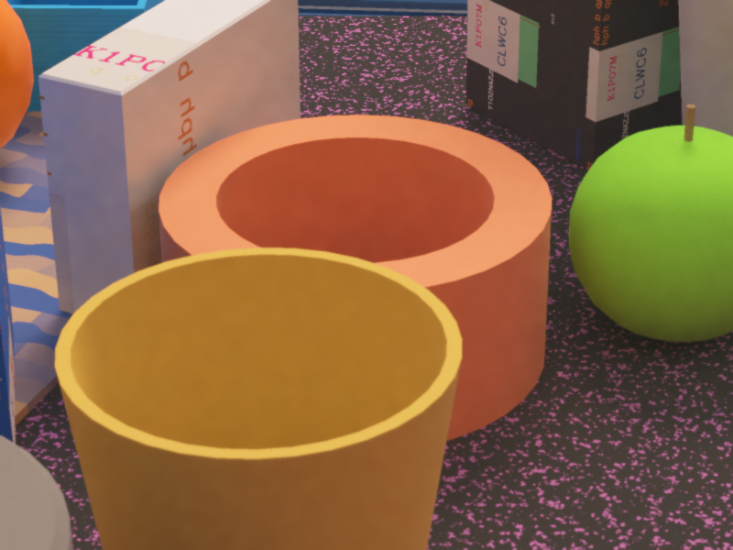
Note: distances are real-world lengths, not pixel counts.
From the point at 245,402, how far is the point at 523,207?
5.02 inches

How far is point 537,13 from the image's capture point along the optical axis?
668 mm

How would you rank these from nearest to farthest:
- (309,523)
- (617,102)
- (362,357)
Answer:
(309,523)
(362,357)
(617,102)

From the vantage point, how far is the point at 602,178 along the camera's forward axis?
556mm

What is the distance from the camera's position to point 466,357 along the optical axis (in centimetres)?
52.1

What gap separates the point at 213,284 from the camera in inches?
17.11

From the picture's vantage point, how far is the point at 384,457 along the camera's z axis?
1.239 feet

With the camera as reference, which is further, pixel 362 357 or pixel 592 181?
pixel 592 181

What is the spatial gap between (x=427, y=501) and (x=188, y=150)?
0.659ft

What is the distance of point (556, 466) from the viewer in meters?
0.520

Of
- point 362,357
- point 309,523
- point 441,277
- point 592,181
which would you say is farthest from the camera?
point 592,181

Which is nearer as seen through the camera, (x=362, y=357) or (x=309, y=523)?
(x=309, y=523)

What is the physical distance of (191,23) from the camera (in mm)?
580

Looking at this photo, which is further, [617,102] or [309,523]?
[617,102]

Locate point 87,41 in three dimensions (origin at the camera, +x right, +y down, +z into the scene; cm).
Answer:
(-9.6, -8.1, 69.4)

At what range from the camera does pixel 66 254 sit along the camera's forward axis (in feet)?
1.881

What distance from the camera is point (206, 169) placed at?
56.4cm

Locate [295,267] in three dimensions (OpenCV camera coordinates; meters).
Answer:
(-0.015, -0.002, 0.435)

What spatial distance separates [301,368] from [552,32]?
0.255m

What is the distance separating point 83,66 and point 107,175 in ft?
0.101

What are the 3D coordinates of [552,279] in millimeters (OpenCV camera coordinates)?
(56, 1, 607)

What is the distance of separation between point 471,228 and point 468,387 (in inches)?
2.55

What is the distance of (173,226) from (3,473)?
219 mm
